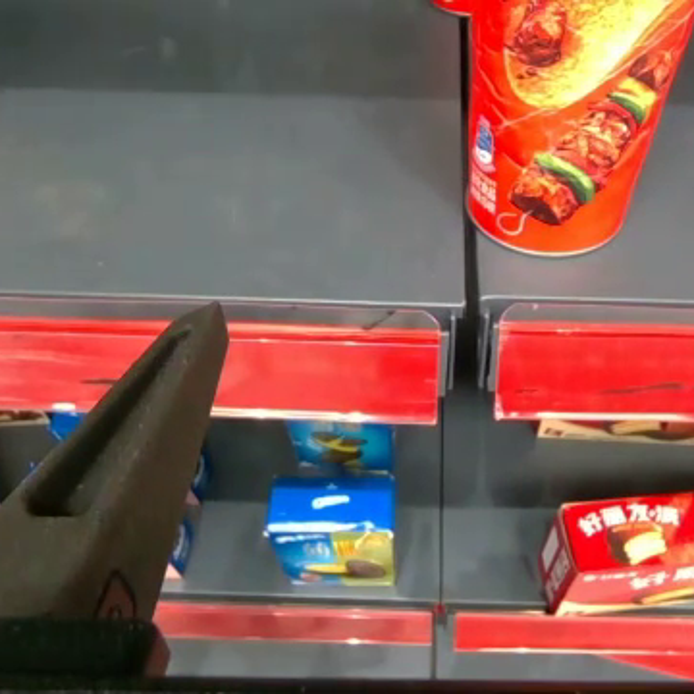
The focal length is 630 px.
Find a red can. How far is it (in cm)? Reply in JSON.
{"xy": [577, 58], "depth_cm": 18.6}
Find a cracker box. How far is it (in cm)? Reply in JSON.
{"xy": [642, 550], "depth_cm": 44.1}
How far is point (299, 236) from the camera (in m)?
0.255
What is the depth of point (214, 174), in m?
0.278
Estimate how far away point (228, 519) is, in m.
0.523
